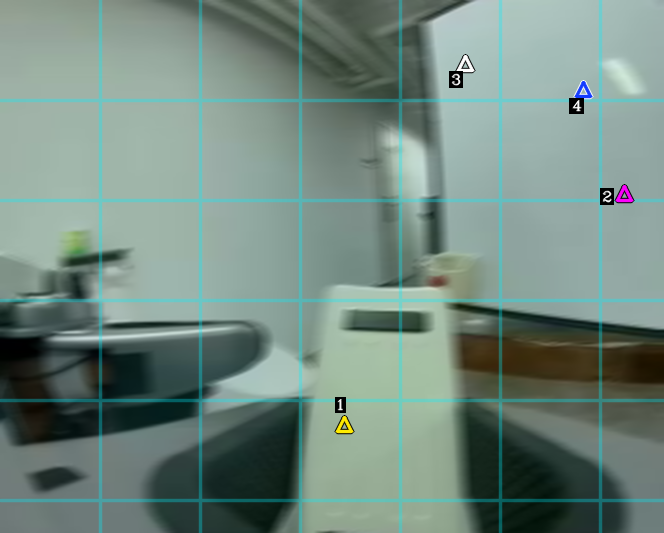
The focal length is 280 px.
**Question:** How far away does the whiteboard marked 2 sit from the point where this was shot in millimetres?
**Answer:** 370 mm

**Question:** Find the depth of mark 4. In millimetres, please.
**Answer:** 389 mm

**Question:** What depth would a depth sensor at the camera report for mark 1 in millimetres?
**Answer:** 81 mm

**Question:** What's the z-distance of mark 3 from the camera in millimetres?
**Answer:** 601 mm

